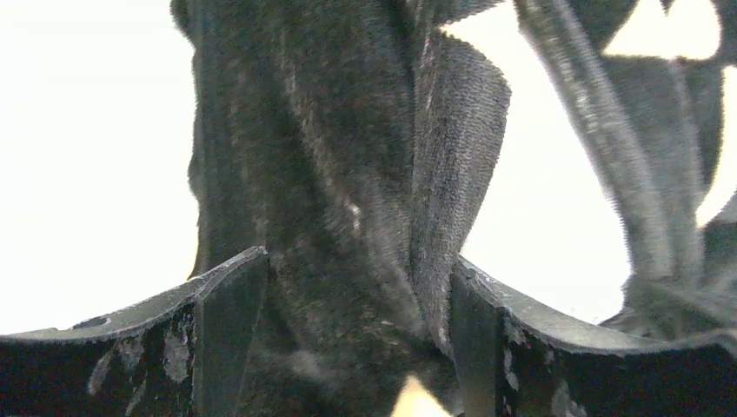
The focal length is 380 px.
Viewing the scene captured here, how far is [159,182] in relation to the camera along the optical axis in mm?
305

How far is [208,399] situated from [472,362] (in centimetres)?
7.0

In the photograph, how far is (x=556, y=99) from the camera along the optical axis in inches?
4.98

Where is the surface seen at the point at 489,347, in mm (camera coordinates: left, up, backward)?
(-29, -32, -88)

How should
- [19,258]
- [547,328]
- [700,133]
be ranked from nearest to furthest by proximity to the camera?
[547,328] → [700,133] → [19,258]

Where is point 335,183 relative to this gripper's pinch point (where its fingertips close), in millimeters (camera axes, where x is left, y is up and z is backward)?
(8, 29, -14)

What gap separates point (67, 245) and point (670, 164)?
0.38m

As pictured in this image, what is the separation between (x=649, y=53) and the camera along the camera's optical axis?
0.12 m

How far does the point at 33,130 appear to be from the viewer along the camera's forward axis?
0.943ft

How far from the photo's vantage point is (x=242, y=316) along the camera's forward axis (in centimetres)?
12.0

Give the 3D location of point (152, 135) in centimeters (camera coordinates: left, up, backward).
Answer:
(17.6, 6.2, -30.5)

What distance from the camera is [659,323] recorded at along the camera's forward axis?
128mm

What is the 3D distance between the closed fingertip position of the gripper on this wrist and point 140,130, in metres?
0.25

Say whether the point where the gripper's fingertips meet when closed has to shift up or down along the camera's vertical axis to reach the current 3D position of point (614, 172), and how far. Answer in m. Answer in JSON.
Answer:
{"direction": "up", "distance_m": 0.031}

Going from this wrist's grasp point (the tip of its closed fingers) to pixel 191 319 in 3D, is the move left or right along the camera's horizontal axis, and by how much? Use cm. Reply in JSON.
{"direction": "left", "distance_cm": 3.4}

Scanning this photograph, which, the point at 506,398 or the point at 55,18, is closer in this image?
the point at 506,398

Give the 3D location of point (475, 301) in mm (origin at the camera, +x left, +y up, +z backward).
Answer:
(-29, -24, -99)

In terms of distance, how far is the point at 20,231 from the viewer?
0.28m

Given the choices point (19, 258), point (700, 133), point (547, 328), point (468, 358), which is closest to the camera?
point (547, 328)

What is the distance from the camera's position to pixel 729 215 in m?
0.14

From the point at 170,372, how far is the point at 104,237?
276 mm

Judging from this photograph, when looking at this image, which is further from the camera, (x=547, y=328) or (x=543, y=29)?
(x=543, y=29)

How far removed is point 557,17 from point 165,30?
31.2 cm

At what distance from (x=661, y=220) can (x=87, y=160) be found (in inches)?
14.45

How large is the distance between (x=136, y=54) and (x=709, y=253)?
388mm

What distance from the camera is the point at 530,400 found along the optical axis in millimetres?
67

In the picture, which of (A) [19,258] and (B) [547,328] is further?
(A) [19,258]
